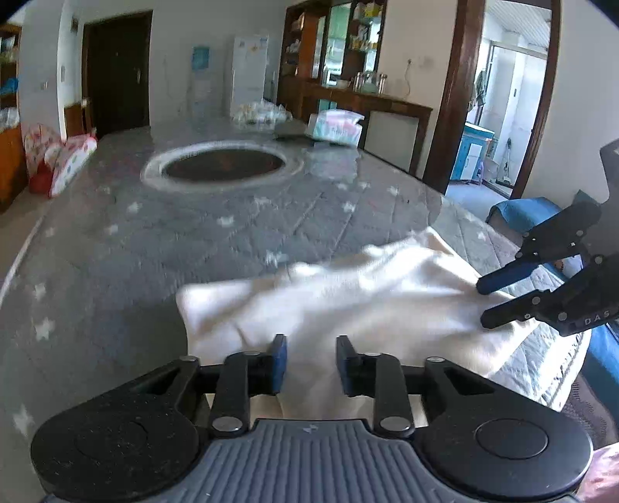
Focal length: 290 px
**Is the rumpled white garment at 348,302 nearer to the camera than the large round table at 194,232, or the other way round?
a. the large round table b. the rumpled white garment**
b

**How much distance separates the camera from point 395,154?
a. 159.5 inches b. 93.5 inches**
b

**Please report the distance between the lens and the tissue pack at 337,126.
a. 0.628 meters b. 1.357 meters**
a

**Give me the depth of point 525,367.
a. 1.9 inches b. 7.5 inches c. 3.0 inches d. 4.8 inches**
b

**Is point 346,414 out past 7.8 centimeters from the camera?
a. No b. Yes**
b

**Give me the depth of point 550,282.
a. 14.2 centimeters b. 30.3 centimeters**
b

